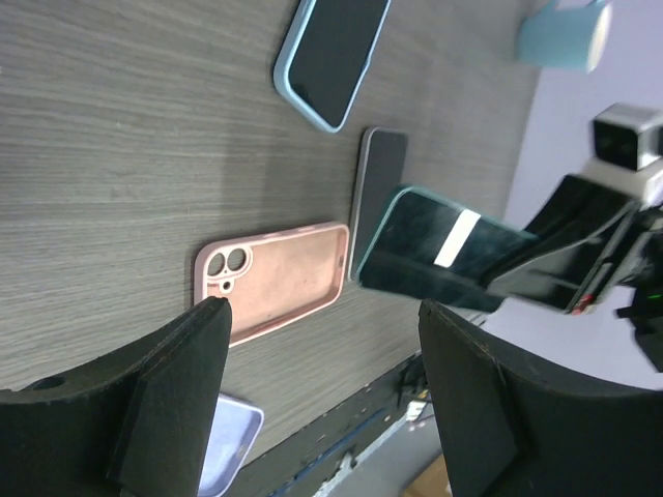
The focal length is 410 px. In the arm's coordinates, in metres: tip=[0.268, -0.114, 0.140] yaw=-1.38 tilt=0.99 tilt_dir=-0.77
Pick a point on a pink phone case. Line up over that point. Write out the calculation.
Pink phone case: pixel (288, 279)
Where the gripper would land: (143, 231)
Gap right in the image: about 0.109 m
Gap up in the image: about -0.069 m
Image right, in the arm's axes = (cos(yaw), sin(yaw)) = (cos(-1.38), sin(-1.38)) = (0.190, -0.982)
Image up, in the arm's axes = (-sin(yaw), cos(yaw)) = (0.982, 0.190)
Move = gap right * image right + gap up * image up = 0.109 * (0.190, -0.982) + (-0.069) * (0.982, 0.190) = (-0.047, -0.120) m
New position = tip + move = (0.268, -0.114) + (-0.047, -0.120) = (0.221, -0.234) m
Length of the move = sqrt((-0.047)^2 + (-0.120)^2) = 0.129 m
Lined up already (within 0.02 m)? 0.129 >= 0.02, so no
